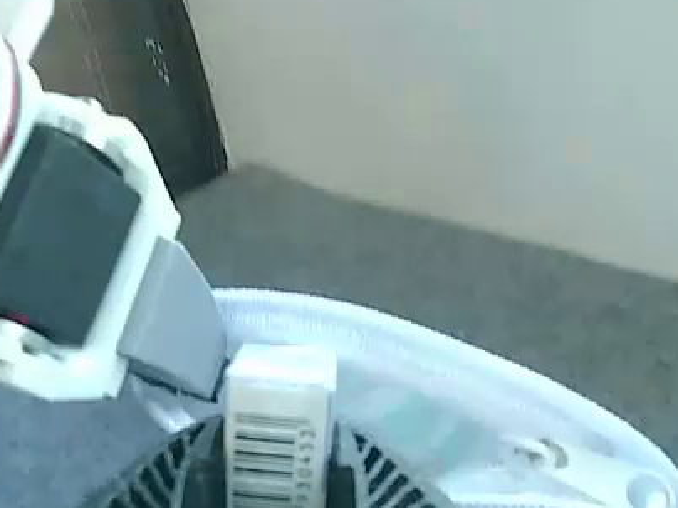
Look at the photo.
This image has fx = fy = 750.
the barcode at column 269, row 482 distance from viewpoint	119 mm.
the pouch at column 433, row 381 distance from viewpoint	156 mm.
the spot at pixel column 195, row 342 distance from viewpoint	160 mm.
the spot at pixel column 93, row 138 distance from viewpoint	129 mm.
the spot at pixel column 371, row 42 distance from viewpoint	594 mm.
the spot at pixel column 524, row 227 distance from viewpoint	573 mm.
